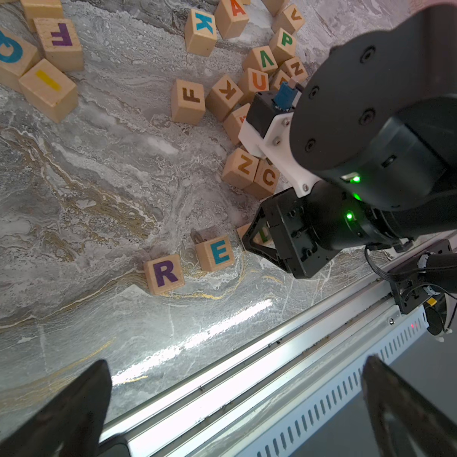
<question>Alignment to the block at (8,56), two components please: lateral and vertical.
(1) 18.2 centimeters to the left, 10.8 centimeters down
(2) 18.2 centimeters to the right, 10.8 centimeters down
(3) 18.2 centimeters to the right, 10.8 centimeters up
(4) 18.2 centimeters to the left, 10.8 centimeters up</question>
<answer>(4)</answer>
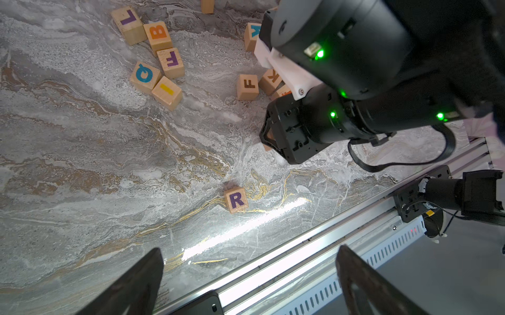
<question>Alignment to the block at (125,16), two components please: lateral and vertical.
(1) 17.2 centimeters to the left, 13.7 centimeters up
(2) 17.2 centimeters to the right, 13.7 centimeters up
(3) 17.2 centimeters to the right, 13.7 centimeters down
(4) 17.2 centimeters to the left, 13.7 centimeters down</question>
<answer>(1)</answer>
